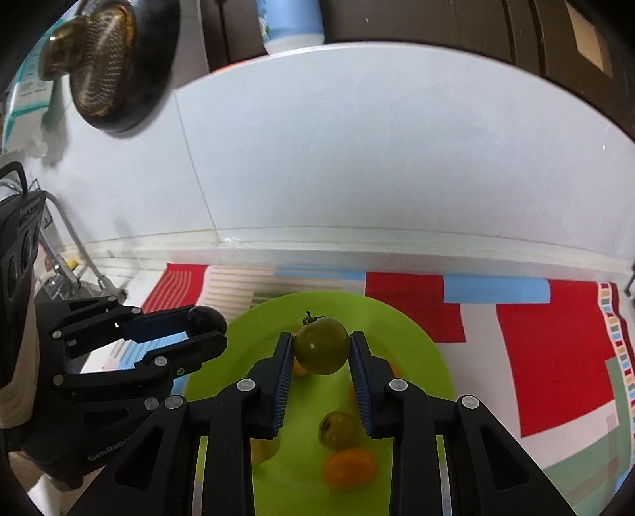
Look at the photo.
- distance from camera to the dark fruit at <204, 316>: 14.3 cm
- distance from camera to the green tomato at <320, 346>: 10.4 cm
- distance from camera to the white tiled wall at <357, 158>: 20.1 cm
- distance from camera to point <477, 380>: 16.8 cm
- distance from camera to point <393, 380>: 7.6 cm
